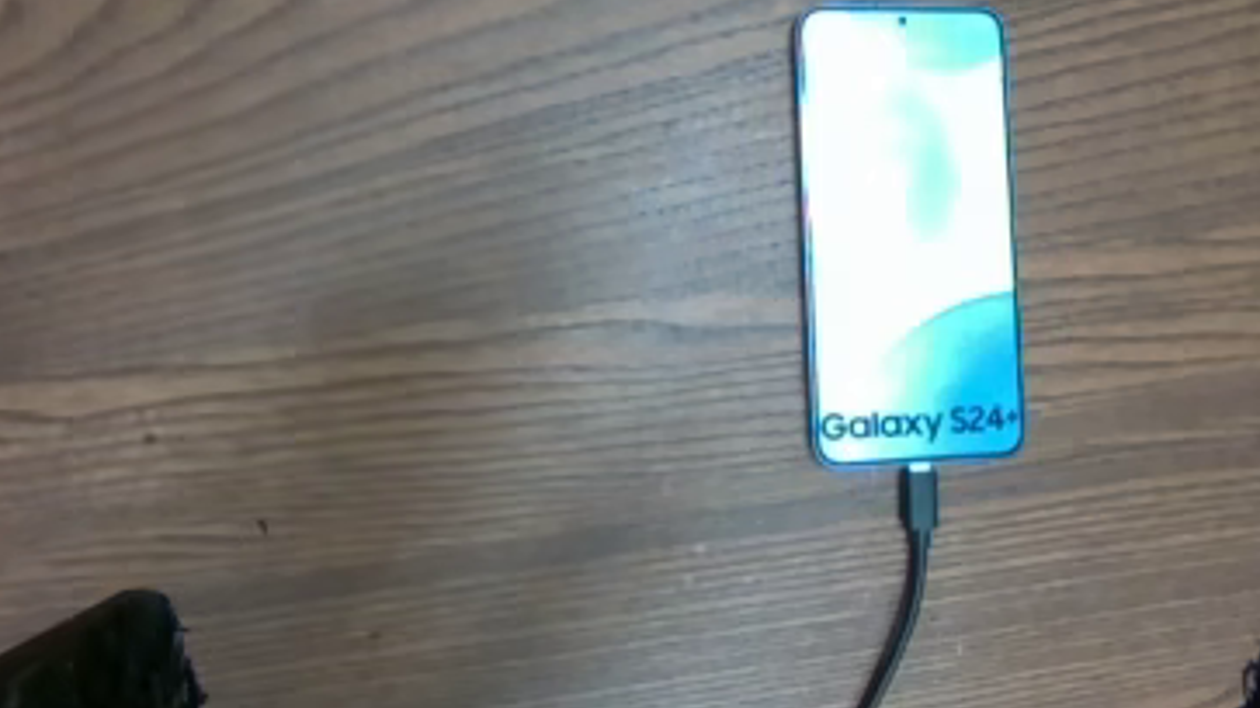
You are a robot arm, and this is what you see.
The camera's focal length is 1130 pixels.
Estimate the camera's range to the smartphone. 39.7 centimeters
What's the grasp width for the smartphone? 7.5 centimeters
